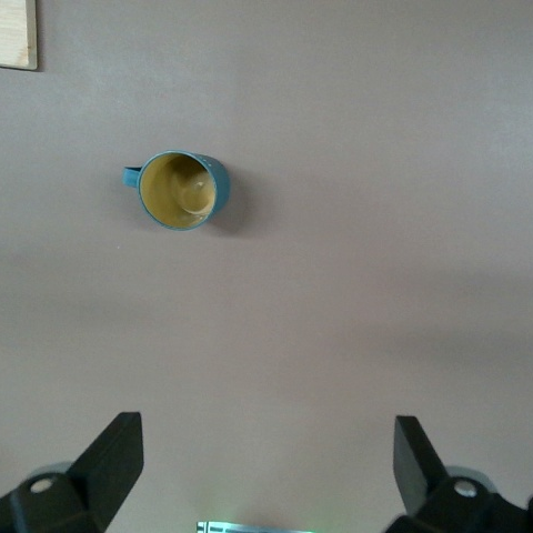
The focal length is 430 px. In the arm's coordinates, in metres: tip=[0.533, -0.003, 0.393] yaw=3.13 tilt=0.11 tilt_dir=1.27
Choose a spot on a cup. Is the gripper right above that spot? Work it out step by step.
Cup: at (182, 185)
Spot straight below the gripper: (298, 247)
Gap right in the image ≈ -0.142 m
Gap up in the image ≈ 0.080 m
Image right, in the arm's axes = (cos(yaw), sin(yaw)) = (cos(3.13), sin(3.13)) = (-1.000, 0.012)
Image up, in the arm's axes = (-sin(yaw), cos(yaw)) = (-0.012, -1.000)
Move = gap right × image right + gap up × image up = -0.142 × (-1.000, 0.012) + 0.080 × (-0.012, -1.000) = (0.141, -0.082) m
Target = tip + move = (0.533, -0.003) + (0.141, -0.082) = (0.674, -0.085) m
Length of the move = √(0.141² + (-0.082)²) = 0.163 m
Lined up (within 0.02 m)? 0.163 ≥ 0.02, so no
